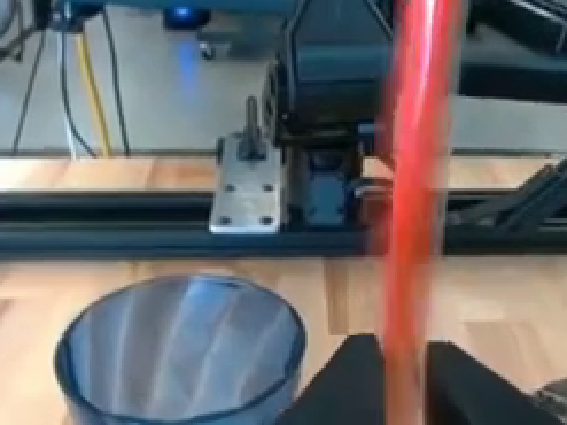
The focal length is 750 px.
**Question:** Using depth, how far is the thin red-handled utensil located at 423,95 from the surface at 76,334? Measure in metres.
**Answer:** 0.216

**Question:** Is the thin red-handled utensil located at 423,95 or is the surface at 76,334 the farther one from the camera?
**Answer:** surface at 76,334

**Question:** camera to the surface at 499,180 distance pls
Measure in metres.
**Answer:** 0.627

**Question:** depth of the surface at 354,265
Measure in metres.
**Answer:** 0.532

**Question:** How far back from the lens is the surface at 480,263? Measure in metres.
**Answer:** 0.531

